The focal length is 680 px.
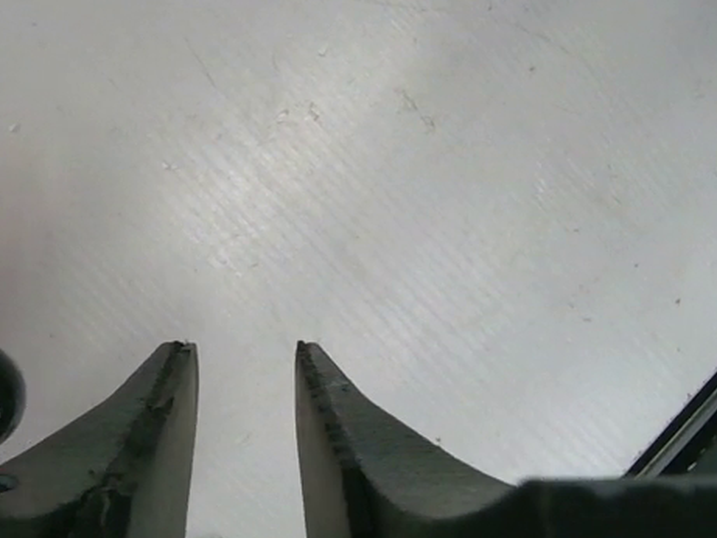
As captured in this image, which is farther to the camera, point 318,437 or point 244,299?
point 244,299

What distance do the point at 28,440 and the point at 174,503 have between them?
7.28 inches

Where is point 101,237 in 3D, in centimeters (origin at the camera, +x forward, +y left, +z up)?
(25.9, 10.3, 1.3)

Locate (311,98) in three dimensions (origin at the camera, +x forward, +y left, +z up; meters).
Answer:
(0.284, 0.020, 0.071)

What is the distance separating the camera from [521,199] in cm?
31.9

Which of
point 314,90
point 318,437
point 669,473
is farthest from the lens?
point 669,473

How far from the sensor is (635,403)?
0.345 meters

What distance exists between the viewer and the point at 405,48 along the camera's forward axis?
297mm

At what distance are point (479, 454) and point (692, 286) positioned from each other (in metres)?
0.133

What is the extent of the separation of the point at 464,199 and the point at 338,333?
0.268ft

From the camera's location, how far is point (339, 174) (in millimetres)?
290

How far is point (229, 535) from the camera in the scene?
0.283 m

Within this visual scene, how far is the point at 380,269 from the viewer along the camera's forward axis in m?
0.298

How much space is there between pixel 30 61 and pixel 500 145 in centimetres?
20.2

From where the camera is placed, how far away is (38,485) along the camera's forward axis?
6.7 cm

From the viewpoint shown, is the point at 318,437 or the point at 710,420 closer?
the point at 318,437

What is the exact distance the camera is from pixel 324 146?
0.943 feet

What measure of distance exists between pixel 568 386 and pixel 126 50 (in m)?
0.247

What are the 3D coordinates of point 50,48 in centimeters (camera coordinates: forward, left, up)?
(24.9, 12.0, 8.6)

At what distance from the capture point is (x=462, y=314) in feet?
1.025

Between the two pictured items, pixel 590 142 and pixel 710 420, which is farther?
pixel 710 420

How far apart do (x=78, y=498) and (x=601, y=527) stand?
1.95 inches

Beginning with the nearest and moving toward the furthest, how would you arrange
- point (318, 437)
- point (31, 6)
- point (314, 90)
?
point (318, 437)
point (31, 6)
point (314, 90)
